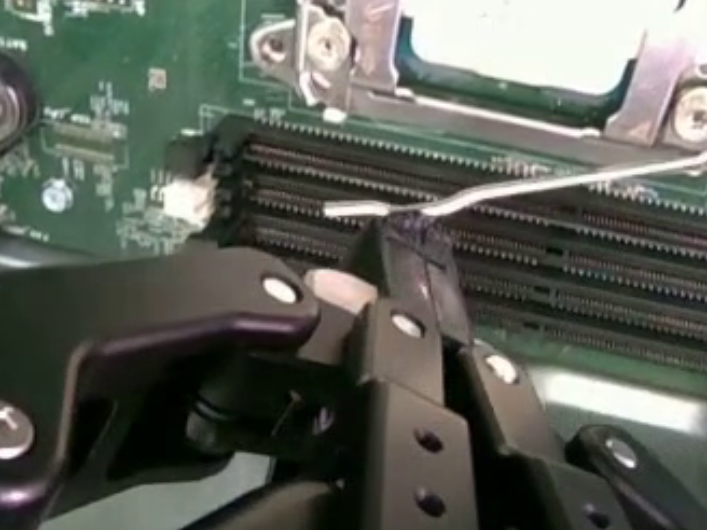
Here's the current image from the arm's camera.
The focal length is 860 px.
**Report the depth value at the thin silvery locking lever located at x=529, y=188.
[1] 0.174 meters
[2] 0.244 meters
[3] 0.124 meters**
1

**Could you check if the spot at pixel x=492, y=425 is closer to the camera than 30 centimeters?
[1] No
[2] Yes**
2

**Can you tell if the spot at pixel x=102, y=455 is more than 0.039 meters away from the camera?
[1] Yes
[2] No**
1

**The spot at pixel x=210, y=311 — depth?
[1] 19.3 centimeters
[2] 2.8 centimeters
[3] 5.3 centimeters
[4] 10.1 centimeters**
4

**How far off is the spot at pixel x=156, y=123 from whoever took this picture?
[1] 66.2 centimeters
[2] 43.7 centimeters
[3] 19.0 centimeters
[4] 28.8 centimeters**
3

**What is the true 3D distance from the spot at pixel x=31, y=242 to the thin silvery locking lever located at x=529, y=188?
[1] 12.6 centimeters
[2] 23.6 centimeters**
1

